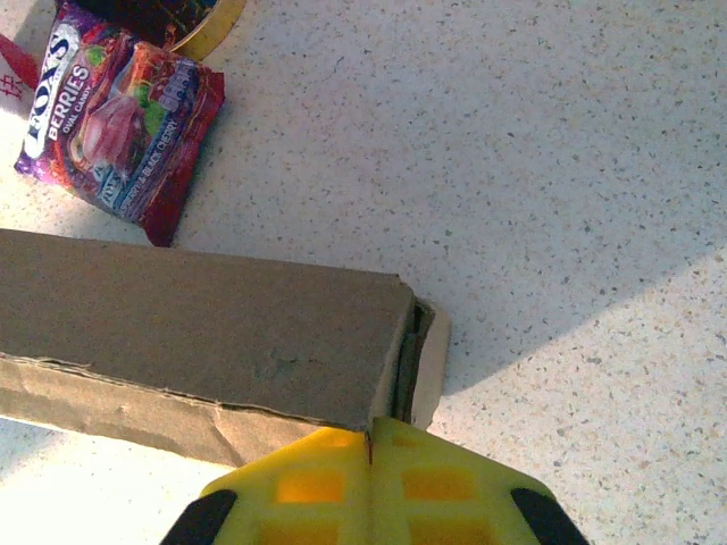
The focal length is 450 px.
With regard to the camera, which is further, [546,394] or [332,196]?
[332,196]

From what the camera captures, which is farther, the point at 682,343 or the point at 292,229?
the point at 292,229

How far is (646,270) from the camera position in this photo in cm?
24.3

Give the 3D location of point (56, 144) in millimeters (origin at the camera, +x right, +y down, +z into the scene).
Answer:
(-211, -90, 300)

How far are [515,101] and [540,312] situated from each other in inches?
5.03

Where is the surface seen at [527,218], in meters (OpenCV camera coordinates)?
(0.095, -0.034, 0.260)

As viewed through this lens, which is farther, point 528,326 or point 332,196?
point 332,196

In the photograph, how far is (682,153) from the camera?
24.4 cm

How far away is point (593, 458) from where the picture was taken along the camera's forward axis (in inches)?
9.48

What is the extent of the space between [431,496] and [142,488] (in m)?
0.30

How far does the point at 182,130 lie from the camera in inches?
11.18

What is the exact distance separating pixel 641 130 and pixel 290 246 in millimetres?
220

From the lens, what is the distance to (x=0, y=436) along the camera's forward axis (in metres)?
0.33

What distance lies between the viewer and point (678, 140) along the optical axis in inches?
9.64

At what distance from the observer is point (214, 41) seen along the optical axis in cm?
31.5

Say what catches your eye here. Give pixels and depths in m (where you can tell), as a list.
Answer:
- paper box [205, 317]
- purple snack packet [114, 114]: 0.284 m

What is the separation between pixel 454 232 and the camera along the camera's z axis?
26.9 cm

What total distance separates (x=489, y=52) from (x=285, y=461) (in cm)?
27.8
